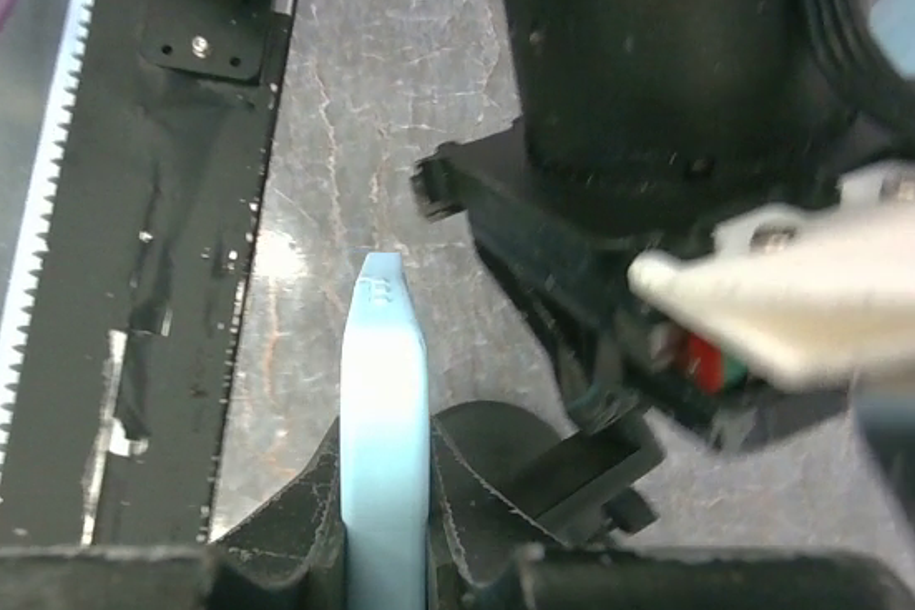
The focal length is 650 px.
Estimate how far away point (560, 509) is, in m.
0.191
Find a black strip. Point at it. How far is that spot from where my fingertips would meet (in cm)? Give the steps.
Where the fingertips would meet: pixel (390, 438), depth ≈ 14.9 cm
Black strip: pixel (166, 147), depth ≈ 38.0 cm
Forward = object depth - fingertip depth = 38.0 - 14.9 = 23.1 cm
Right of the fingertips ≈ -13.4 cm
Down from the fingertips ≈ -13.8 cm
Straight-line distance = sqrt(forward^2 + right^2 + down^2) = sqrt(23.1^2 + (-13.4)^2 + (-13.8)^2) = 30.1 cm
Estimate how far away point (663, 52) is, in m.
0.093
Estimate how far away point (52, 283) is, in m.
0.363
